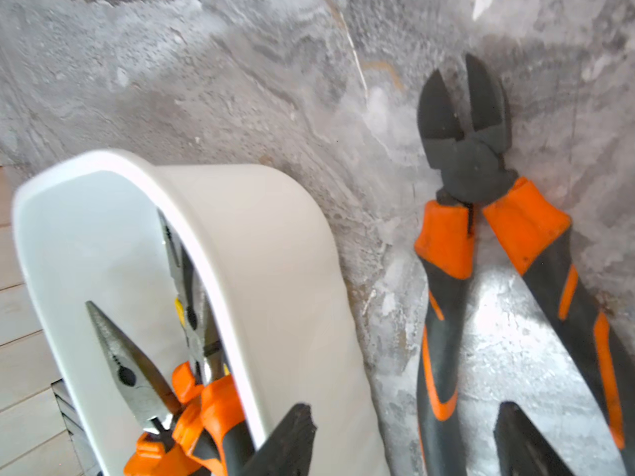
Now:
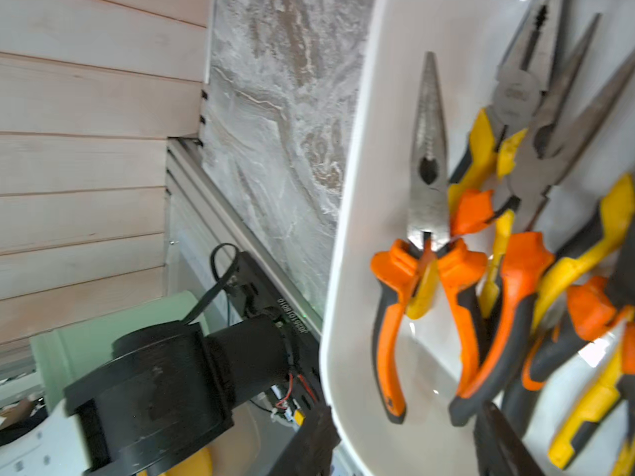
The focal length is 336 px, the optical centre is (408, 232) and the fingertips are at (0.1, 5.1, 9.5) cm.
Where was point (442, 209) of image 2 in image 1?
[153, 397]
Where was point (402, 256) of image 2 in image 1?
[146, 446]
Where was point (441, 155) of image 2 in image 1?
[132, 361]
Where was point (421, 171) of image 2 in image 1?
[122, 380]
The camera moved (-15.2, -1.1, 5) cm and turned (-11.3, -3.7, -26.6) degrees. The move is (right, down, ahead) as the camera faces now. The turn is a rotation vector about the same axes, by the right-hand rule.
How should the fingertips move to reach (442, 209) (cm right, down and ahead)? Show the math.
Same point in image 1: (153, 397)
Lens distortion: small
Corrected for the turn = (153, 397) rotated by (11.3, 3.7, 26.6) degrees = (166, 205)
Disparity in x = 166 - 442 = -276 px
Pixels from centre = 166 - 408 = -242 px
Depth = (focal length * move right - pixels from centre * move ahead) / disparity = (336 * (-15.2) - (-242) * 5) / (-276) = (-5107.2 - (-1210)) / (-276) = -3897.2 / (-276) = 14.1 cm
Right of the camera = (x - centre x) * depth / focal length = (442 - 408) * 14.1 / 336 = 1.4 cm
Down from the camera = (y - centre y) * depth / focal length = (209 - 232) * 14.1 / 336 = -1.0 cm
Offset = (right, down, depth) - fingertips = (1.4, -1.0, 14.1) - (0.1, 5.1, 9.5) = (1.3, -6.1, 4.6) cm
Would the fingertips close on that exact spot? no
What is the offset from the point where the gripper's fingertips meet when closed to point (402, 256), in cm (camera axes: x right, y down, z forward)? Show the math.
Same point in image 1: (146, 446)
Lens distortion: small
Corrected for the turn = (146, 446) rotated by (11.3, 3.7, 26.6) degrees = (148, 242)
Disparity in x = 148 - 402 = -254 px
Pixels from centre = 148 - 408 = -260 px
Depth = (focal length * move right - pixels from centre * move ahead) / disparity = (336 * (-15.2) - (-260) * 5) / (-254) = (-5107.2 - (-1300)) / (-254) = -3807.2 / (-254) = 15.0 cm
Right of the camera = (x - centre x) * depth / focal length = (402 - 408) * 15.0 / 336 = -0.3 cm
Down from the camera = (y - centre y) * depth / focal length = (256 - 232) * 15.0 / 336 = 1.1 cm
Offset = (right, down, depth) - fingertips = (-0.3, 1.1, 15.0) - (0.1, 5.1, 9.5) = (-0.4, -4.0, 5.5) cm
Would the fingertips close on that exact spot? no
